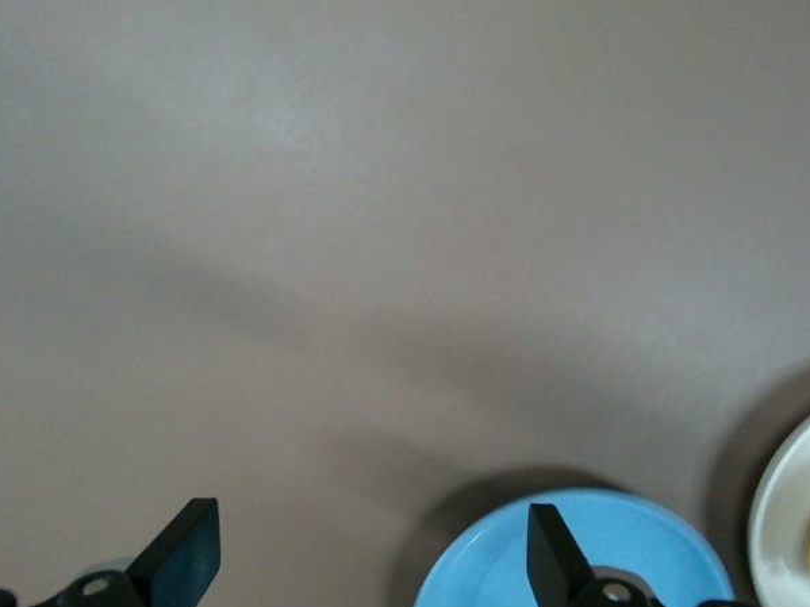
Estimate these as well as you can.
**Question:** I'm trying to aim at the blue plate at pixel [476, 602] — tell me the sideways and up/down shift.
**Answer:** right by 5.5 cm, down by 12.7 cm

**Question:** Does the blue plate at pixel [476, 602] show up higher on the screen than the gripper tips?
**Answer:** no

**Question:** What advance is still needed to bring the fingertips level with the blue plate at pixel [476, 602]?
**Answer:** about 16.0 cm

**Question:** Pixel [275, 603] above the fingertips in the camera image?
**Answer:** no

